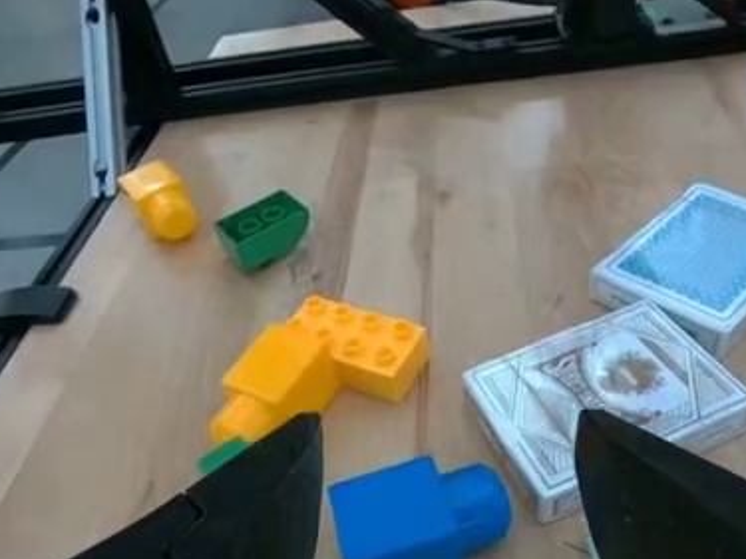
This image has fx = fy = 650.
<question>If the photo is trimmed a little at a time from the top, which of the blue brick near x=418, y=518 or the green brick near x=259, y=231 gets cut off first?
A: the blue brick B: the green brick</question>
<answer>B</answer>
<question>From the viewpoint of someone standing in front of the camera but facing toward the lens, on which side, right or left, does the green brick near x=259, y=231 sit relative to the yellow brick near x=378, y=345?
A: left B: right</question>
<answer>B</answer>
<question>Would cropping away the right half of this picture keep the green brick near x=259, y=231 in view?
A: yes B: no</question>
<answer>A</answer>
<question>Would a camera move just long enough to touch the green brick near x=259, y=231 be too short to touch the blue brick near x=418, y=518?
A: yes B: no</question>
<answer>B</answer>
